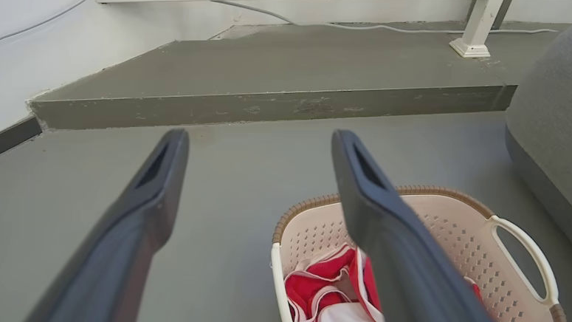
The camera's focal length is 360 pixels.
Input: Please compare the point at (567, 141) and the point at (179, 108) and say which is nearer to the camera. Tell me briefly.
Output: Going with the point at (567, 141).
Input: How far does the point at (51, 236) lie from the point of view of this shot, in inches? Tell me briefly.
Output: Somewhere near 22 inches.
Input: Quick one: depth of the point at (174, 152), in inches? Tell me briefly.
Output: 4 inches.
Input: Check the photo: how much farther is the point at (529, 20) than the point at (251, 40), in inches? Tell me briefly.
Output: Something like 7 inches.
